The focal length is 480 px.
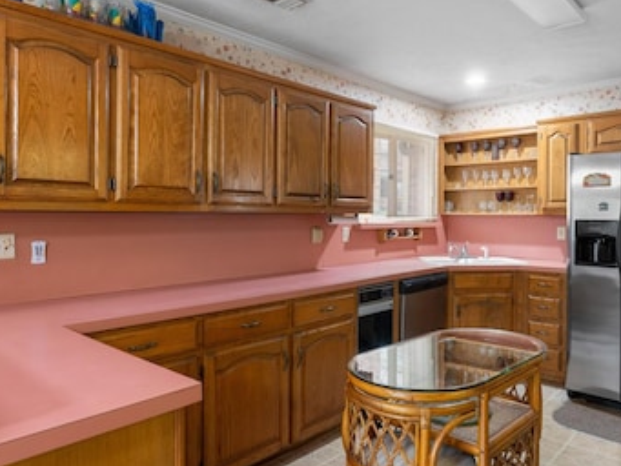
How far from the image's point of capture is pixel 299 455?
2.75 meters

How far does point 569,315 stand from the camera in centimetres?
341

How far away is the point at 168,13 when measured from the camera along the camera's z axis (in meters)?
2.90

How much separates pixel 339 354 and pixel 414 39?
6.97 feet

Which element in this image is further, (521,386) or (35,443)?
(521,386)

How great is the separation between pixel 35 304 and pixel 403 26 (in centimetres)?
253

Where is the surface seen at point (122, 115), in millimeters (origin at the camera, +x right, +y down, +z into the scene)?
(-856, -548, 2388)

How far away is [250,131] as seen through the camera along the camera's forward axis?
2863 mm

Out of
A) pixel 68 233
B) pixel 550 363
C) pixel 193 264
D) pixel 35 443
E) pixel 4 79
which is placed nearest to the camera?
pixel 35 443

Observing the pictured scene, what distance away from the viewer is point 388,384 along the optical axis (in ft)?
4.89

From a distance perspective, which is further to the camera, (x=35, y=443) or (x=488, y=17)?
(x=488, y=17)

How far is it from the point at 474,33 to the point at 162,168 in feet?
6.90

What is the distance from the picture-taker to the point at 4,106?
2088 millimetres

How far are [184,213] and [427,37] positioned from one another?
1926 mm

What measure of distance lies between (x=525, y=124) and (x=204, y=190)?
3239mm

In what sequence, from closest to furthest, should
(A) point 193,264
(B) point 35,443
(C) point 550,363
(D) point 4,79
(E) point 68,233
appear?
1. (B) point 35,443
2. (D) point 4,79
3. (E) point 68,233
4. (A) point 193,264
5. (C) point 550,363

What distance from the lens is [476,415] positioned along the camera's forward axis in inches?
60.1

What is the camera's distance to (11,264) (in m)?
2.38

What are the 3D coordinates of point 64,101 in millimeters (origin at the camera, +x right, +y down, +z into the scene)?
(-1038, -568, 2232)

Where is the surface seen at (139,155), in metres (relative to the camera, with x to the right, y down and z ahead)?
(-0.80, -0.37, 2.44)

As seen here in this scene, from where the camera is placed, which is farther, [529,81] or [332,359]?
[529,81]

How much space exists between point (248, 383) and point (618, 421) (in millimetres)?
2468

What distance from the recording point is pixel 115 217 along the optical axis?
2683 millimetres
